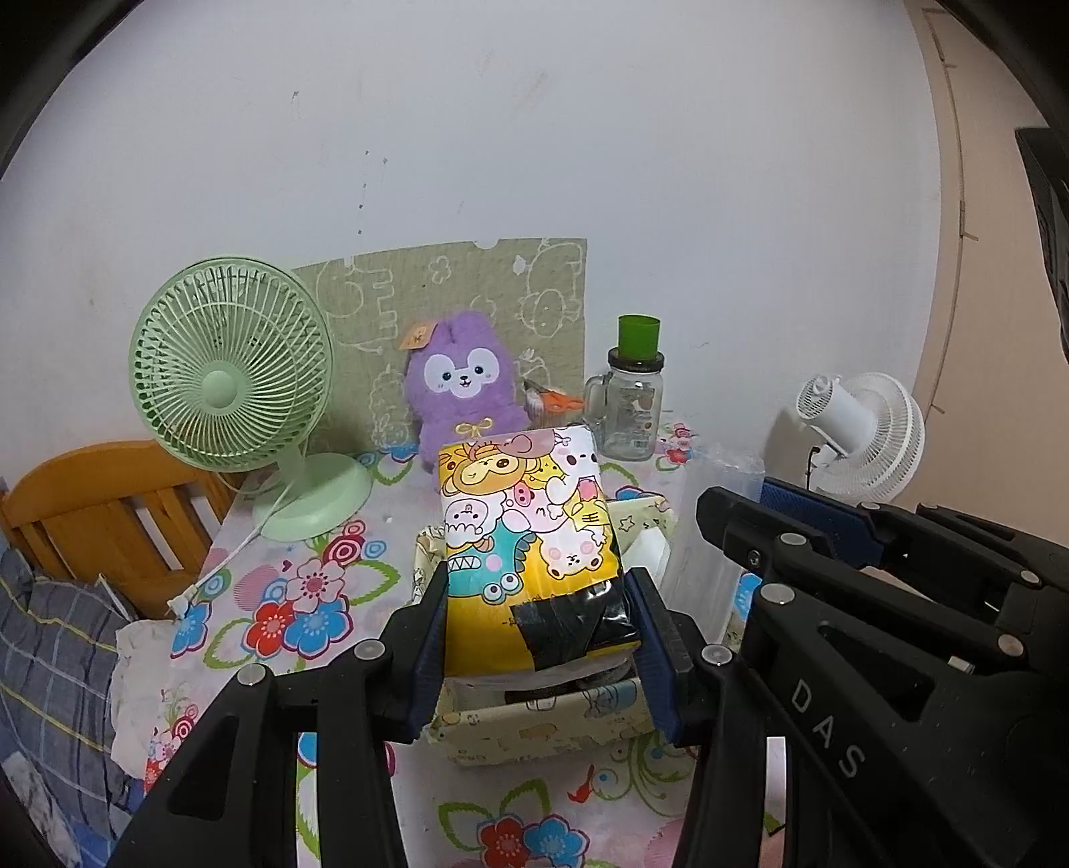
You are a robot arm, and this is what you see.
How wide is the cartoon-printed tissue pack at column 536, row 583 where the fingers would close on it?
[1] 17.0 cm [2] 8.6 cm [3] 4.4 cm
3
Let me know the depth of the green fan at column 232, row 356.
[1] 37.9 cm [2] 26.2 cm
2
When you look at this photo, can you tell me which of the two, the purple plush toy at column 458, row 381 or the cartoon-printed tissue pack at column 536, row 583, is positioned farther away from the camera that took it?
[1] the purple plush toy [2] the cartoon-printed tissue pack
1
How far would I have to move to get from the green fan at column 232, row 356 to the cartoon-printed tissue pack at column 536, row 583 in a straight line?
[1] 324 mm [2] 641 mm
1
